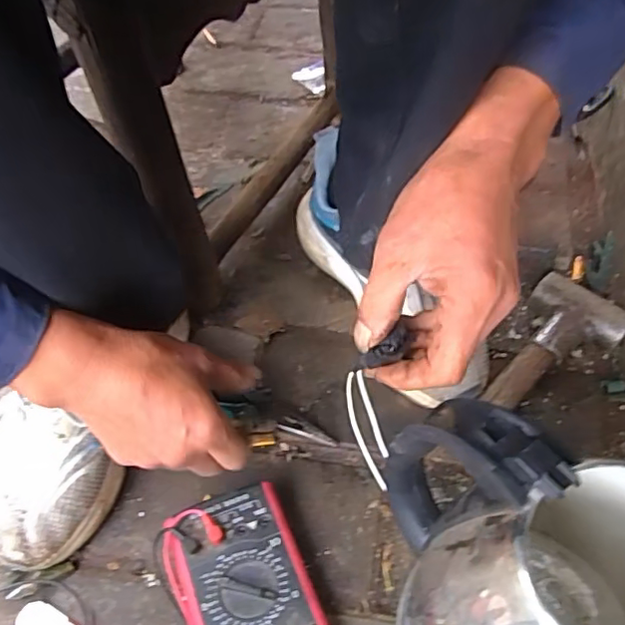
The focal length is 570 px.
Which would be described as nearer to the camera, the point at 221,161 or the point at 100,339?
the point at 100,339

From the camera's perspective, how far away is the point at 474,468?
10.27 inches

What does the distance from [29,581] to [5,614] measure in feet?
0.091

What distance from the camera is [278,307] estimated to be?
1.942ft

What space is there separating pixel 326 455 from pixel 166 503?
14.1 cm

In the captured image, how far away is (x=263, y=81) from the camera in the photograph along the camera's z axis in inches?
35.27

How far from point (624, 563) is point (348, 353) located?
291 mm

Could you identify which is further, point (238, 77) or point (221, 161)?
point (238, 77)

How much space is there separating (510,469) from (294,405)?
28.3cm

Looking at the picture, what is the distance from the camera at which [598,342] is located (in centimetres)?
54.4

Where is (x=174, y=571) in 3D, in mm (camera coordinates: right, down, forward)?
(-101, 191, 385)

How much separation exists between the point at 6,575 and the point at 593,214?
2.298 feet

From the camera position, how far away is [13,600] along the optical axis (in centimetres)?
39.9

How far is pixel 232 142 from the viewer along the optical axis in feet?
2.562

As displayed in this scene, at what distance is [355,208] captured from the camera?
448mm

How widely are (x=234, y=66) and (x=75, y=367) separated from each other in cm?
69.7

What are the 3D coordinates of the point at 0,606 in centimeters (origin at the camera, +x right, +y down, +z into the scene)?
(-24.0, 22.6, 39.7)

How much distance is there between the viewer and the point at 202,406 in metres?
0.354

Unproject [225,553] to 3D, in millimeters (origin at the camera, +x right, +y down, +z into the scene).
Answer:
(-65, 180, 392)

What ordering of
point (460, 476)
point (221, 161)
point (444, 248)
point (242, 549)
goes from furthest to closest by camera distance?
point (221, 161) > point (460, 476) > point (242, 549) > point (444, 248)

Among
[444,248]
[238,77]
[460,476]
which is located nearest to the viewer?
[444,248]

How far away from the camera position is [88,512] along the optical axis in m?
0.423
